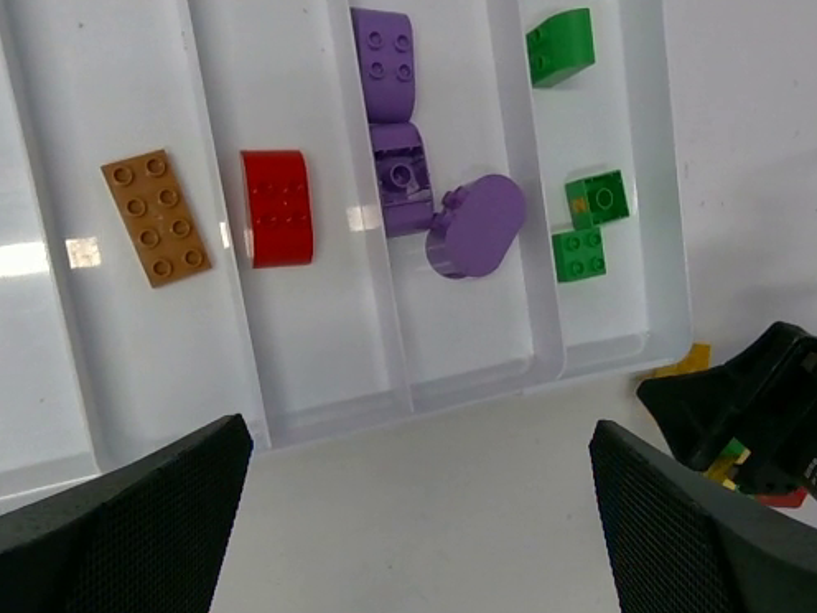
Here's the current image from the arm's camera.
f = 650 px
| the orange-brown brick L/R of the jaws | left |
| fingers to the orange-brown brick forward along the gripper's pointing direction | 7 inches |
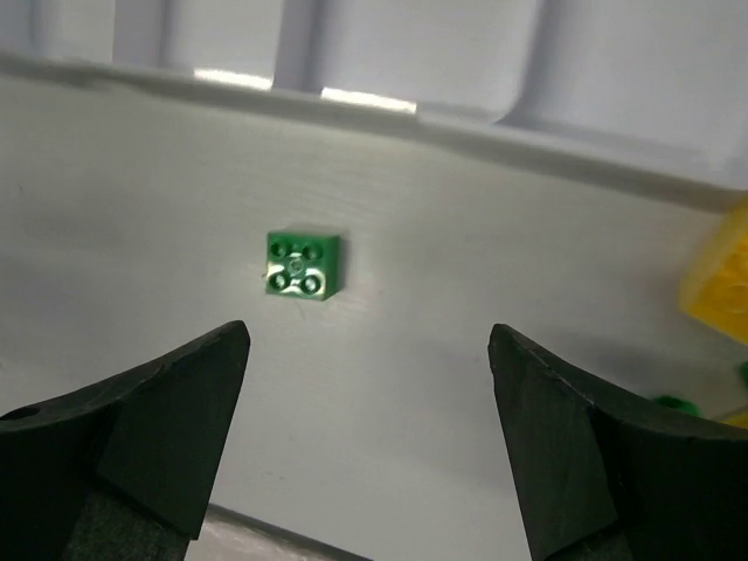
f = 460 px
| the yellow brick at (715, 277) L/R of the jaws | right |
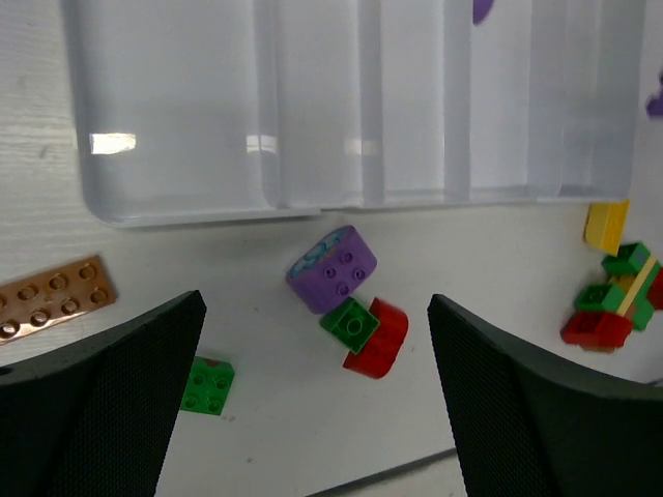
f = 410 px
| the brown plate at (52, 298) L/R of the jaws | left |
